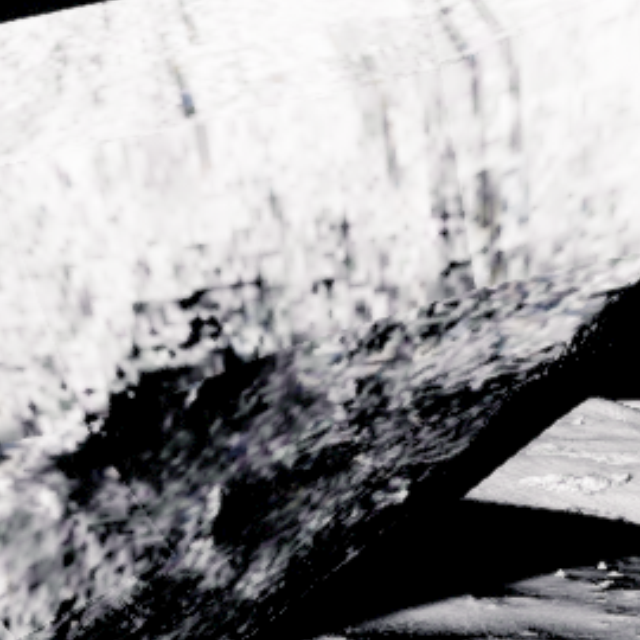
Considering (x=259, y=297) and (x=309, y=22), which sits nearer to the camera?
(x=259, y=297)

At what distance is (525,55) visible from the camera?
1.87 m

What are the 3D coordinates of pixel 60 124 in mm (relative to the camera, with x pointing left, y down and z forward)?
(568, -404, 1739)

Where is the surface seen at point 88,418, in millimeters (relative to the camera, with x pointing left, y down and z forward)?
(547, 237, 1748)

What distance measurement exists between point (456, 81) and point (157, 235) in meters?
0.75

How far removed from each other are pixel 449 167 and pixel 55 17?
104cm

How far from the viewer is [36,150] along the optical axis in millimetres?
1673

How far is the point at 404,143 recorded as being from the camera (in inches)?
73.9

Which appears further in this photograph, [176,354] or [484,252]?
[484,252]

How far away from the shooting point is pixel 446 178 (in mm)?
1922

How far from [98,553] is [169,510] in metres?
0.23

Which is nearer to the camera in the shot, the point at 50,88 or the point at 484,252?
the point at 50,88

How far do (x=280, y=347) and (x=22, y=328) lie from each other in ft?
2.01

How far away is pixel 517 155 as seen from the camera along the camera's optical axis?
6.27 feet

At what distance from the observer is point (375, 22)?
201 cm

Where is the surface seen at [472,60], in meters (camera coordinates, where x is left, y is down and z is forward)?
(-0.33, -0.55, 1.87)

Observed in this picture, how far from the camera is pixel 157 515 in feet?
6.57

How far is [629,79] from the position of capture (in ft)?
6.14

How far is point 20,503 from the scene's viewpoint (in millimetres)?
1826

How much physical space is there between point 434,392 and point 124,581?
3.45ft

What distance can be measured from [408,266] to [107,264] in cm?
72
